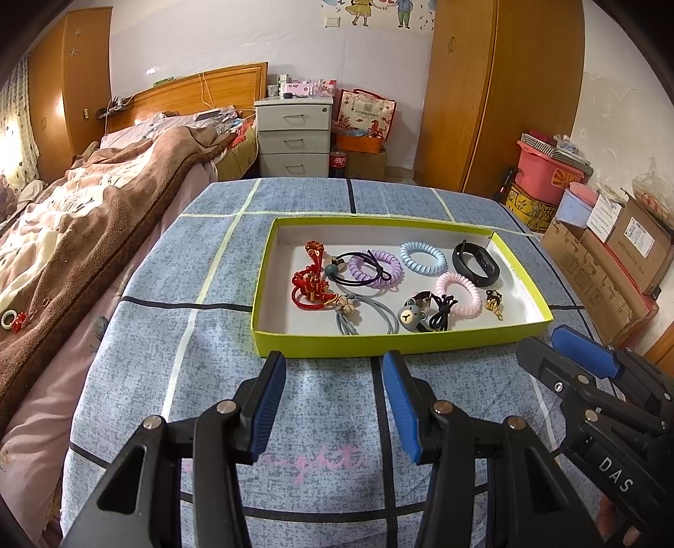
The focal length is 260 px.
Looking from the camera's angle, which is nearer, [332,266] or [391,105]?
[332,266]

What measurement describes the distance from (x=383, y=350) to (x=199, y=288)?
182 mm

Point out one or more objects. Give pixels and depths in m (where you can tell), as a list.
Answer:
- blue checked cover (177, 337): 0.190 m
- green tray (320, 346): 0.176 m
- red knotted cord (310, 287)

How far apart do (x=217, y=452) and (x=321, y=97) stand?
1534 mm

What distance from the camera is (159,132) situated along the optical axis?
1055mm

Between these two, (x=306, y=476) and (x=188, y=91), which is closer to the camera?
(x=306, y=476)

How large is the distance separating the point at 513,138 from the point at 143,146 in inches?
66.86

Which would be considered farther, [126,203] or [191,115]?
[191,115]

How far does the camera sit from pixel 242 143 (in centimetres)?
105.1

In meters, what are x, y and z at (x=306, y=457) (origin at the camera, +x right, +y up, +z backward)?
(-0.017, -0.106, -0.140)

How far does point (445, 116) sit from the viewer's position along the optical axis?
1.051 meters

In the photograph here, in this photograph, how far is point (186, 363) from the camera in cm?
17.5

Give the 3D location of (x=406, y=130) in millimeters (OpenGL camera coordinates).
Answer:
(507, 1105, -1499)

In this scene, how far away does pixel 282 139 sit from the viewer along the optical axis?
1.163 metres

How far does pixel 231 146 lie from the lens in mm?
991

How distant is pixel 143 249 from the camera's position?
18.26 inches

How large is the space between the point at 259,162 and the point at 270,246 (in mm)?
1254

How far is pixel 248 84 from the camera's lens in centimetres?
118.1
